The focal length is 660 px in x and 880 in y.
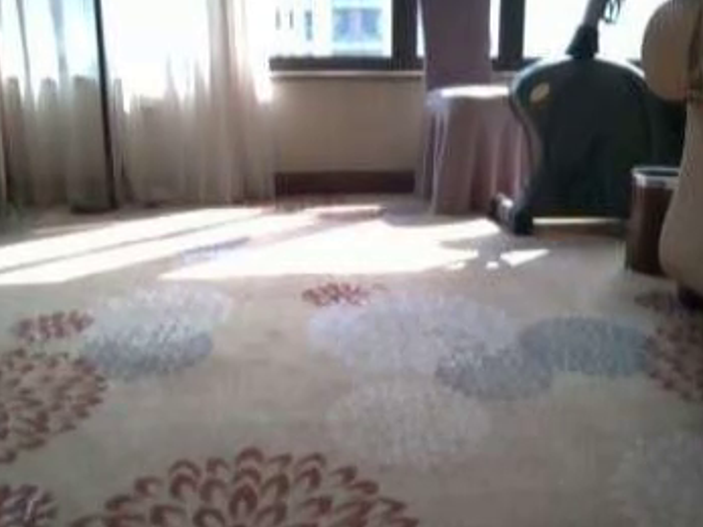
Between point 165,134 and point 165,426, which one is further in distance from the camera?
point 165,134

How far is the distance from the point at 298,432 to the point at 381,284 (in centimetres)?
88.2

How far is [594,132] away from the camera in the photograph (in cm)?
282.3

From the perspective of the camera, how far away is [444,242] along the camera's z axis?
2.63 m

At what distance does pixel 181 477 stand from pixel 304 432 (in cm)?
25.0

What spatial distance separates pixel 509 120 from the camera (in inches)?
120.81

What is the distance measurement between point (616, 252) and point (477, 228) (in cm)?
61.9

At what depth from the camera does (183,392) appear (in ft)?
4.81

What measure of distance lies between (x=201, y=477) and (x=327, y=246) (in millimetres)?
1481

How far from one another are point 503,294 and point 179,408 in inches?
41.71

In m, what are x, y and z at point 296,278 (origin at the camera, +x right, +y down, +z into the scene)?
(-0.177, 0.040, 2.197)

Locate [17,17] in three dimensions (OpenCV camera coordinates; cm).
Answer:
(-154.5, -84.8, 324.4)

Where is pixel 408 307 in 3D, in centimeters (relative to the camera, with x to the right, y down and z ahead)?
(17.0, 9.7, 193.7)

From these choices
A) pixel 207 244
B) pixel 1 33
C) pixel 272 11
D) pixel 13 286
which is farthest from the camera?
pixel 272 11

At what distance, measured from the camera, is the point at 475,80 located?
3511 millimetres

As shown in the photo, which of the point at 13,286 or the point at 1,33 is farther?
the point at 1,33

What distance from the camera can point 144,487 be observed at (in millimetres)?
1134

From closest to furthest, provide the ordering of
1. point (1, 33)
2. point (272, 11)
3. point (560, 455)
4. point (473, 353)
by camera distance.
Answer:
point (560, 455), point (473, 353), point (1, 33), point (272, 11)

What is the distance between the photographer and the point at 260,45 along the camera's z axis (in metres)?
3.43

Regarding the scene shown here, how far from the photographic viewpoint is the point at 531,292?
205.2cm

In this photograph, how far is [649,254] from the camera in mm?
2191

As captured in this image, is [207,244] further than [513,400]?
Yes

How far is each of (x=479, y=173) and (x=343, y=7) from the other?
3.562 ft
